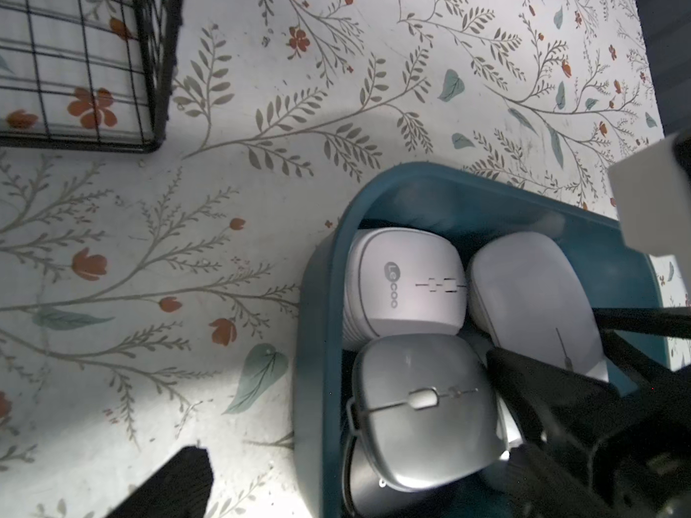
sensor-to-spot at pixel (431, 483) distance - 0.120 meters
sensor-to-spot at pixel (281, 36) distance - 0.185 meters
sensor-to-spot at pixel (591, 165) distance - 0.323 meters
